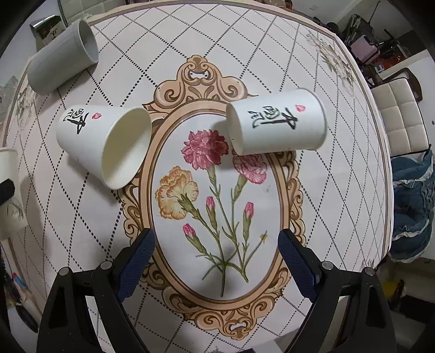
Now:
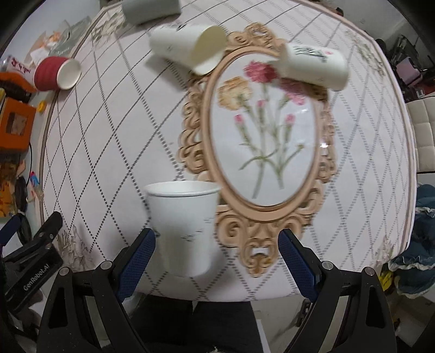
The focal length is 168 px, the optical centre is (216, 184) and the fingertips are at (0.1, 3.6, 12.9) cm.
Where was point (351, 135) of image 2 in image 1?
[323, 191]
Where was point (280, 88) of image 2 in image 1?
[232, 168]
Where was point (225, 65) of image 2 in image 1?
[157, 149]
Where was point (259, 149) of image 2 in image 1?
[217, 256]
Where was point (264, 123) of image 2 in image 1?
[218, 227]
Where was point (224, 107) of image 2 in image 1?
[168, 217]
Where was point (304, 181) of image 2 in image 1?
[272, 266]
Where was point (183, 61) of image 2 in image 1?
[96, 174]
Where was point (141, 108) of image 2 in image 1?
[83, 226]
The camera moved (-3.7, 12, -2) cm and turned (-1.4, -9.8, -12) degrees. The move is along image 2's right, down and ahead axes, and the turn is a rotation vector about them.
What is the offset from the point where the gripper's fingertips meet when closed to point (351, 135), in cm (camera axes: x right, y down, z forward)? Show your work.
Match in image 1: (323, 191)
Lens distortion: too large to triangulate
Depth by eye ≈ 19.8 cm
Right of the camera ≈ 22.0 cm
Down from the camera ≈ -8.0 cm
Offset = (right, down, depth) − fingertips = (22.0, -8.0, 19.8) − (0.1, 3.6, 12.9) = (21.9, -11.6, 6.9) cm
Is that point where the fingertips would close? no
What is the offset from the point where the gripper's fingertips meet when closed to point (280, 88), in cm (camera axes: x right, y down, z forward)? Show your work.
Match in image 1: (232, 168)
Lens distortion: too large to triangulate
Depth by eye ≈ 19.5 cm
Right of the camera ≈ 9.0 cm
Down from the camera ≈ -13.6 cm
Offset = (right, down, depth) − fingertips = (9.0, -13.6, 19.5) − (0.1, 3.6, 12.9) = (8.9, -17.2, 6.6) cm
Is that point where the fingertips would close? no
